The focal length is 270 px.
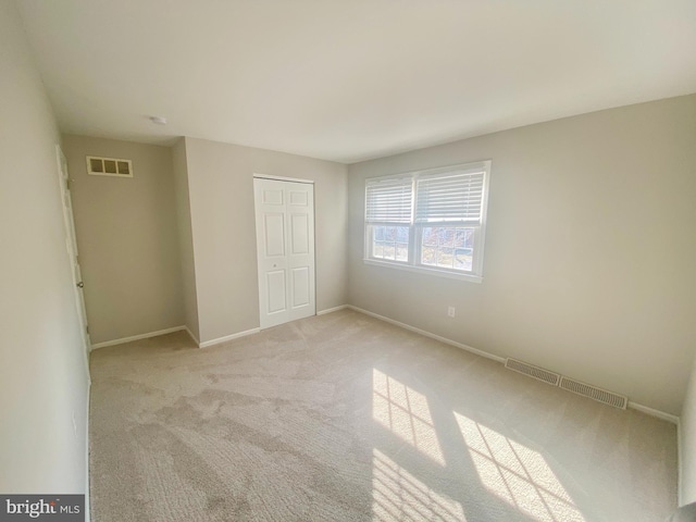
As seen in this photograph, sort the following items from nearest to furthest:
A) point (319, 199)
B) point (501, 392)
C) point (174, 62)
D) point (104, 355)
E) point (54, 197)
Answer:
point (174, 62), point (54, 197), point (501, 392), point (104, 355), point (319, 199)

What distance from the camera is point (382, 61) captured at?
5.12ft

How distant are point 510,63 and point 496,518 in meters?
2.51

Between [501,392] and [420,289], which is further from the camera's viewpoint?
[420,289]

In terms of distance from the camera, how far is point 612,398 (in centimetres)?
229

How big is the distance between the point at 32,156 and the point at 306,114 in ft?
5.66

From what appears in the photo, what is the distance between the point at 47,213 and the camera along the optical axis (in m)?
1.54

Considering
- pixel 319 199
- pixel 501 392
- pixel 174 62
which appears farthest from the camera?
pixel 319 199

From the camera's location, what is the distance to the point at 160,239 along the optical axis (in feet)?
11.7

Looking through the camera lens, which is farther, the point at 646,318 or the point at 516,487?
the point at 646,318

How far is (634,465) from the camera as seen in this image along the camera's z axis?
1727 millimetres

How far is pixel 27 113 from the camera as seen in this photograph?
126 cm

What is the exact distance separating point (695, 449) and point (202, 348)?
158 inches

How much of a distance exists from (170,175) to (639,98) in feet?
15.5

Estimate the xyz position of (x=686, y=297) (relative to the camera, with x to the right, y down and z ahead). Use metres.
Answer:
(2.48, 0.27, 1.98)

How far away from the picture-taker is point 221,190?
3236 mm

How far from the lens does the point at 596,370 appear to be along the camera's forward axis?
238cm

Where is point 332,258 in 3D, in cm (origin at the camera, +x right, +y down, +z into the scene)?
(-26, -5, 452)

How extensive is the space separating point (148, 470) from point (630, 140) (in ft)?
13.5

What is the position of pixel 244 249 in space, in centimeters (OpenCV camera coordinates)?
(-135, -15, 352)

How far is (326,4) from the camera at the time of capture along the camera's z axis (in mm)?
1155

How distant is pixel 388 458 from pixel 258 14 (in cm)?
255

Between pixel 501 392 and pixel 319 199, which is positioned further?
pixel 319 199
